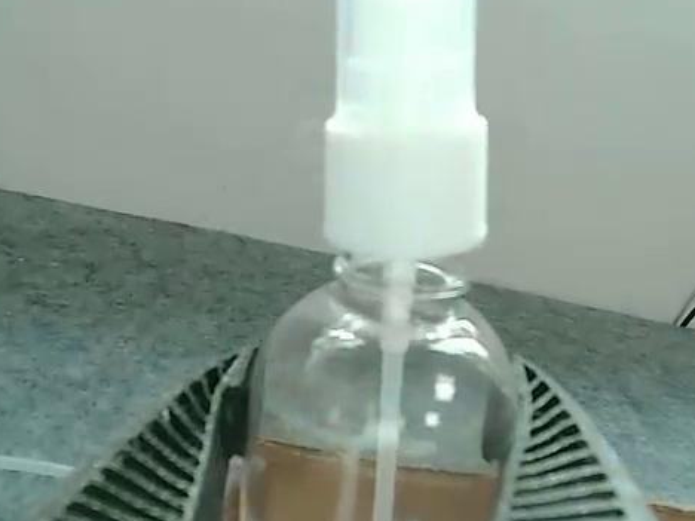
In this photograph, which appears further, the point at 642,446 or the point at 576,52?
the point at 576,52

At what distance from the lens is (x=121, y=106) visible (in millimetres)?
307

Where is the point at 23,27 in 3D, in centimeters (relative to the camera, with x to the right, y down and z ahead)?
(-14.0, -10.0, 28.4)

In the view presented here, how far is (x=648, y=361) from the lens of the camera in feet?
1.20

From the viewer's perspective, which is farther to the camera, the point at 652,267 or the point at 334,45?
the point at 652,267

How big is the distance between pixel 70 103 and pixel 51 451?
0.18 meters

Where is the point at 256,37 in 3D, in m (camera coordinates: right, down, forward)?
(-0.042, -0.103, 0.305)

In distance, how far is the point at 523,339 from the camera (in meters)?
0.34

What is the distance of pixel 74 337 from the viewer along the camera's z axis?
0.756 ft

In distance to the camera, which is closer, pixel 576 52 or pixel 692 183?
pixel 576 52

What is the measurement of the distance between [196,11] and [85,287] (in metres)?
0.13

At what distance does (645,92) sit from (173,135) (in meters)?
0.25

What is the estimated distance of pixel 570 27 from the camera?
332 mm

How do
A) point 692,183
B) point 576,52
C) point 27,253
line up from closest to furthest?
point 27,253 < point 576,52 < point 692,183

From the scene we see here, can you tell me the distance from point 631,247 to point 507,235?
8.2 centimetres

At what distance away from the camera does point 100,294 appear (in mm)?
257

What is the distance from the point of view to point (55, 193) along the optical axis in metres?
0.32

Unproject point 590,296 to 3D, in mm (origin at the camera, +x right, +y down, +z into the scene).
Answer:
(148, 22, 415)

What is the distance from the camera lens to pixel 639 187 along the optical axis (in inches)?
15.19

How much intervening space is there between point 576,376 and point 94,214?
0.792 ft

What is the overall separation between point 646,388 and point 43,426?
0.901 ft

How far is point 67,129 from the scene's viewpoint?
30.8cm

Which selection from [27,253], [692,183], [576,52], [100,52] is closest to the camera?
[27,253]
